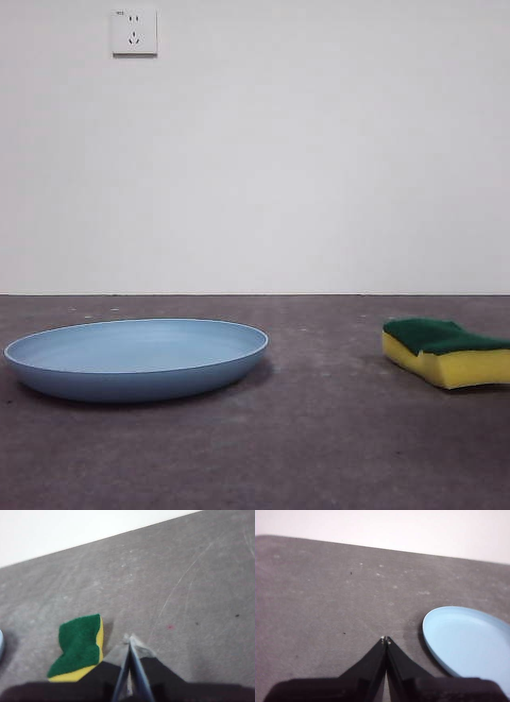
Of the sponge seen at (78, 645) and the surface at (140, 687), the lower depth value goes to the surface at (140, 687).
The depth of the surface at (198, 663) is 9.7 inches.
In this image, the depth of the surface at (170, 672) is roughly 3.5 inches.
